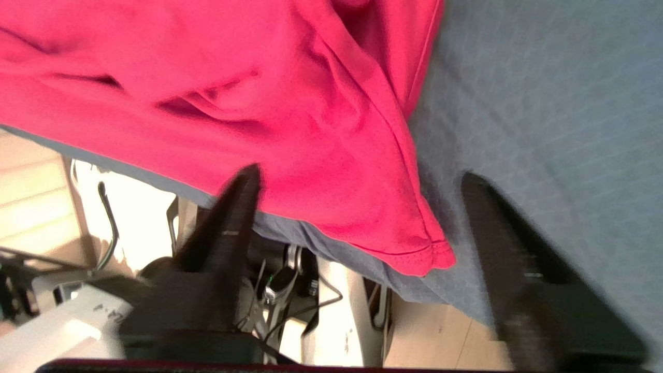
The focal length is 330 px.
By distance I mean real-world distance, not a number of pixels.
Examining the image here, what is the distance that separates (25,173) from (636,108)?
1.732 m

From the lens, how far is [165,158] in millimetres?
232

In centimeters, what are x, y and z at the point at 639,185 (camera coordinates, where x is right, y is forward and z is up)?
(13.1, 14.0, 0.0)

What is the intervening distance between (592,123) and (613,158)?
18mm

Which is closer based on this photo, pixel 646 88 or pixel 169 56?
pixel 646 88

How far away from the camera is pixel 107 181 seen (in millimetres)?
1330

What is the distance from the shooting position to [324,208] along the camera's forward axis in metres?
0.171

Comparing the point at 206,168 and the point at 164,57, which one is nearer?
the point at 164,57

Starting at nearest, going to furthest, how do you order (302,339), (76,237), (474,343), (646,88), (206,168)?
(646,88), (206,168), (302,339), (474,343), (76,237)

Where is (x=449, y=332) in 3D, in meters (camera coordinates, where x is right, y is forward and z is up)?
(0.320, 0.909, -0.401)

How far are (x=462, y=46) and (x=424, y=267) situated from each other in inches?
4.06

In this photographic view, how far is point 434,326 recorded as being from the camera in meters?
0.922

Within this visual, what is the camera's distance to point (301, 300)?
78.1 cm

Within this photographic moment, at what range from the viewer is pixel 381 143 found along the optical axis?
0.144 meters

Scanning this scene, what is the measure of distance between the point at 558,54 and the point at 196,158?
0.675ft

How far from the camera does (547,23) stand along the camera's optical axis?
0.135 metres

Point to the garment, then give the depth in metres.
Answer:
(414, 248), 0.157 metres

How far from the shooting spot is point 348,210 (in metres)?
0.165
